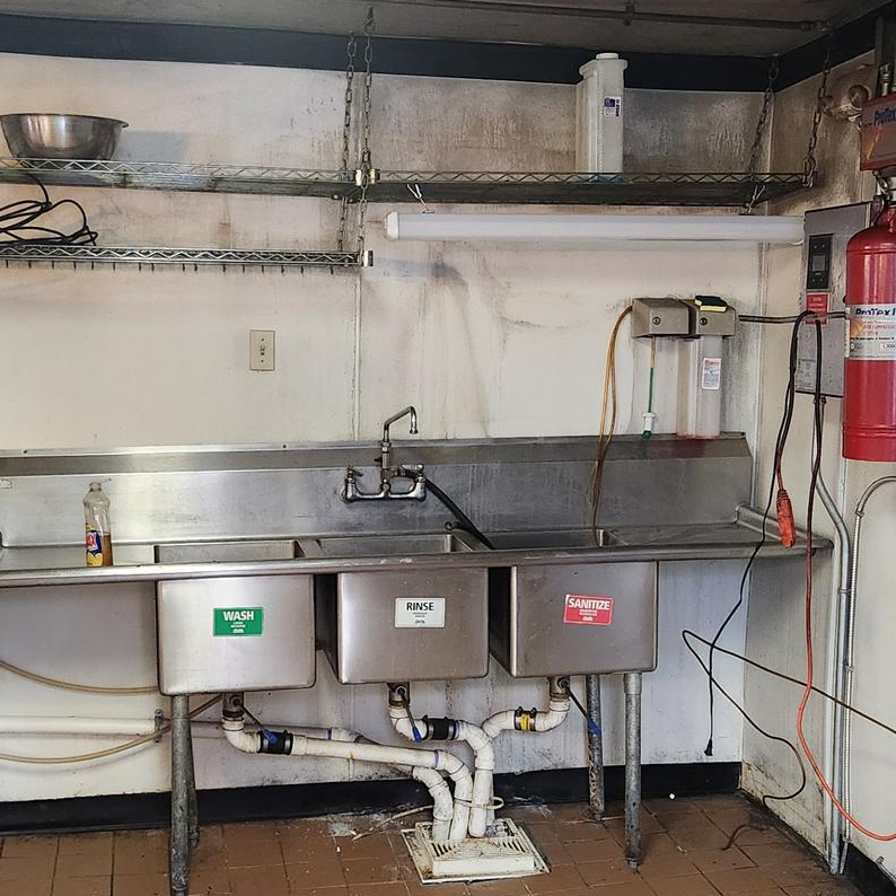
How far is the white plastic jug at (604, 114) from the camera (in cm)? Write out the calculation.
Edges: (602, 53), (600, 175)
Physical size ≈ 35.4 cm
Apparent size = √((602 - 600)² + (175 - 53)²) = 122 px
Focal length ≈ 1540 px
Depth = focal length × physical size / apparent size = 1540 × 35.4 / 122 = 446.9 cm
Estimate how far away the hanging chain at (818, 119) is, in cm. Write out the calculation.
Edges: (826, 66), (809, 185)
Physical size ≈ 33.4 cm
Apparent size = √((826 - 809)² + (185 - 66)²) = 120 px
Depth = focal length × physical size / apparent size = 1540 × 33.4 / 120 = 428.6 cm
